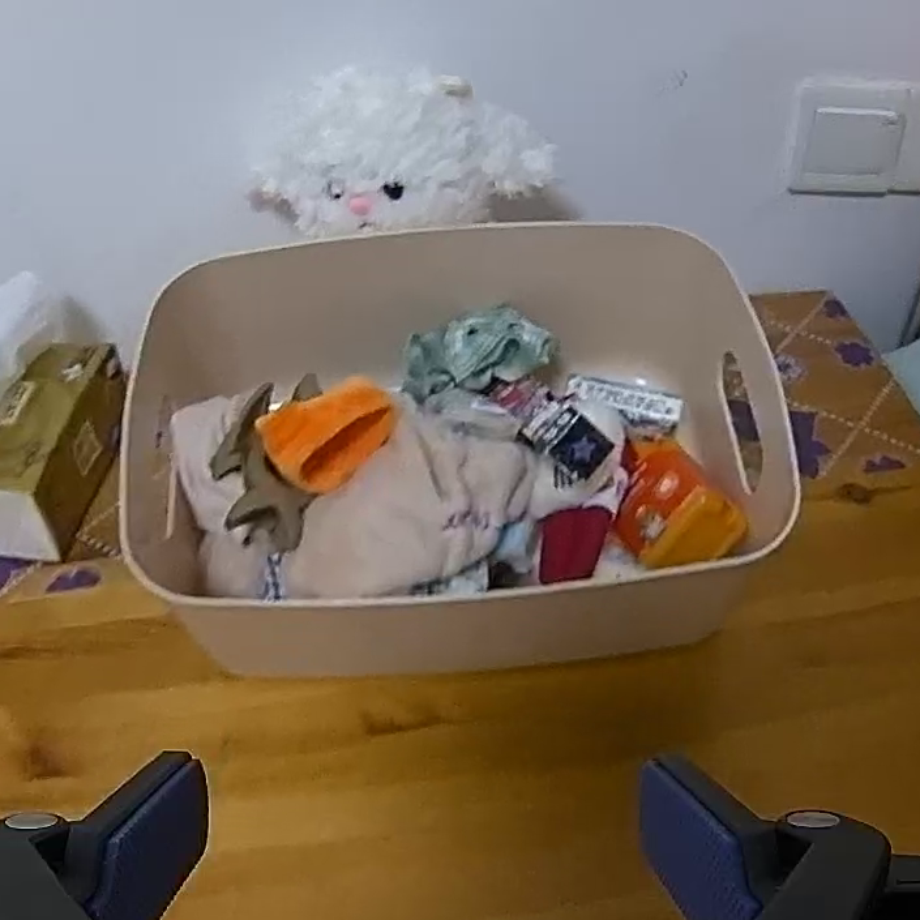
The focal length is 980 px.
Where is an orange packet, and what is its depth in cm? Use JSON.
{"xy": [676, 506], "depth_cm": 45.8}
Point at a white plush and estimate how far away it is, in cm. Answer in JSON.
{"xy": [402, 167], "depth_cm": 49.3}
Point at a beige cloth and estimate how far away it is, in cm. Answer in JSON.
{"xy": [415, 506], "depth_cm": 42.2}
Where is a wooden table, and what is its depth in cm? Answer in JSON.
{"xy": [428, 728], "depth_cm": 47.7}
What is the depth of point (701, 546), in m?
0.453
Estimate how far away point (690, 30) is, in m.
0.537
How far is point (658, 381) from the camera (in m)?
0.555
